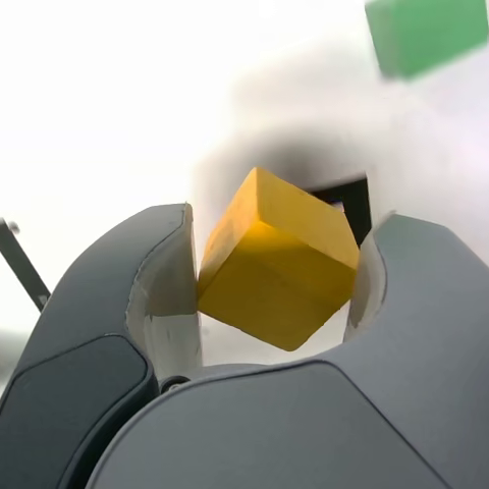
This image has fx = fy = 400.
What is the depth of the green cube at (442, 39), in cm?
20.0
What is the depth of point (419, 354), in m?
0.062
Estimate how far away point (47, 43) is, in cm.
24.2
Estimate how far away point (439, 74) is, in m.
0.238
